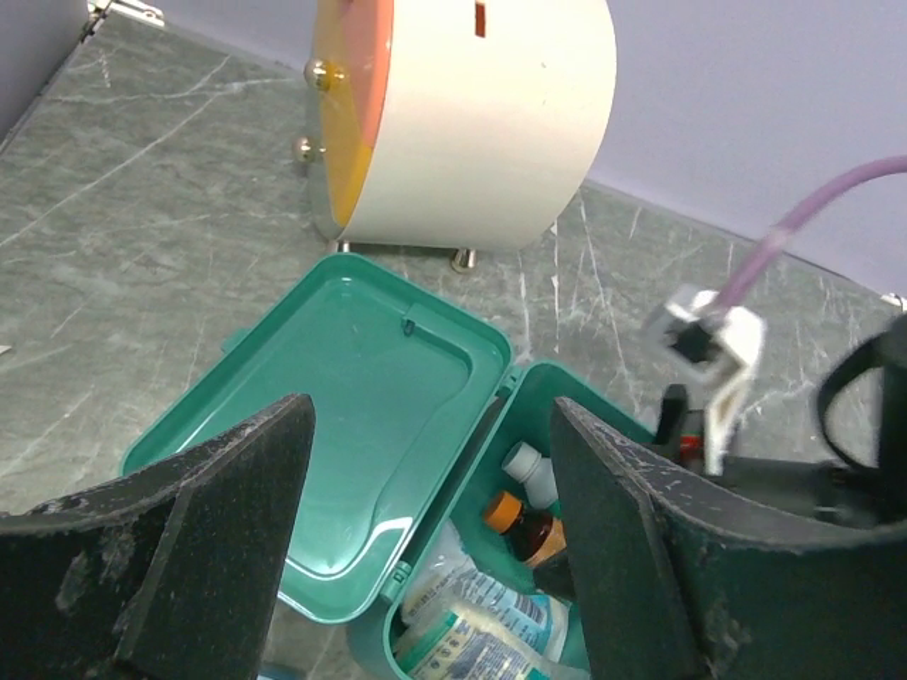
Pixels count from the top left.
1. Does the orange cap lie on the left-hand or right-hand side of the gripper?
right
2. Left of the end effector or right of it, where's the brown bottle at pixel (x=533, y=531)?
right
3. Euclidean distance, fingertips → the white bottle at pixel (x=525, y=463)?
approximately 30.4 cm
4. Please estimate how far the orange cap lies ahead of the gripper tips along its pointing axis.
approximately 9.1 cm
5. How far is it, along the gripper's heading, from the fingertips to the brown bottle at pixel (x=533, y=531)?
approximately 7.7 cm
